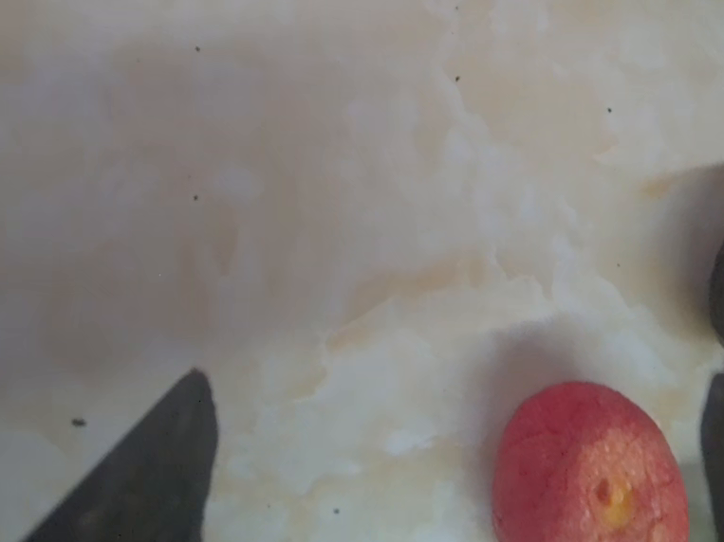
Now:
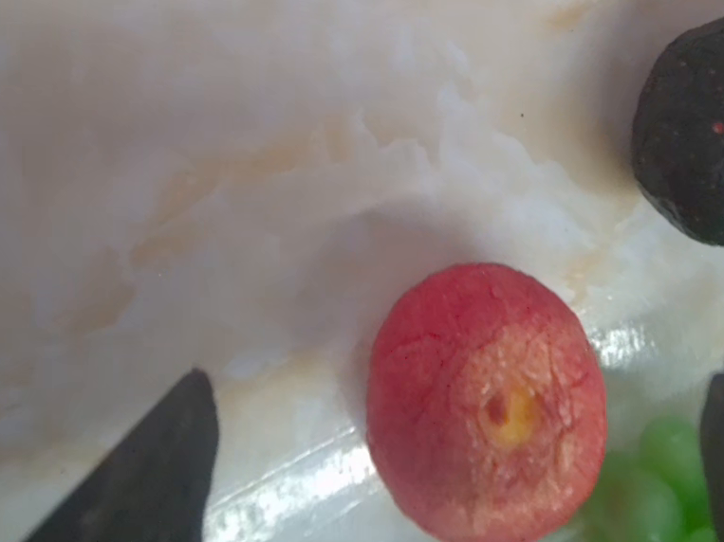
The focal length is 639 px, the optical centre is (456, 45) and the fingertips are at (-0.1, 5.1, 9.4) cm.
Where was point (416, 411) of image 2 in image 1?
[540, 488]
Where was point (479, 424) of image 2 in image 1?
[589, 503]
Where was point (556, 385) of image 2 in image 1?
[649, 482]
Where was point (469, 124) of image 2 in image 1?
[576, 267]
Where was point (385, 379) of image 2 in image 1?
[514, 462]
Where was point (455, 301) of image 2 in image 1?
[569, 406]
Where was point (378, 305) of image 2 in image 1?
[504, 408]
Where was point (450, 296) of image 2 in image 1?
[565, 402]
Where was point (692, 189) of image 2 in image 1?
out of view
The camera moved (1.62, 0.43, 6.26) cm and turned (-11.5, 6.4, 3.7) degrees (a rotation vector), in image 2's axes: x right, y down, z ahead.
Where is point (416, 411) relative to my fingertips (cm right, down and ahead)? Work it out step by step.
Match in image 1: (540, 488)
Lens distortion: small, but non-square pixels can throw off triangulation
Depth by eye ~ 13.1 cm
Right of the camera ~ -0.8 cm
Down from the camera ~ 7.0 cm
From the fingertips = (right, down, depth) - fingertips = (-0.8, 7.0, 13.1) - (-0.1, 5.1, 9.4) = (-0.7, 1.9, 3.7) cm
Between the fingers? no
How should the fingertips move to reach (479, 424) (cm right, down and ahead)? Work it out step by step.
Match in image 1: (589, 503)
Lens distortion: small, but non-square pixels can throw off triangulation
Depth by eye ~ 12.7 cm
Right of the camera ~ 0.5 cm
Down from the camera ~ 7.1 cm
From the fingertips = (right, down, depth) - fingertips = (0.5, 7.1, 12.7) - (-0.1, 5.1, 9.4) = (0.6, 2.0, 3.3) cm
Between the fingers? no
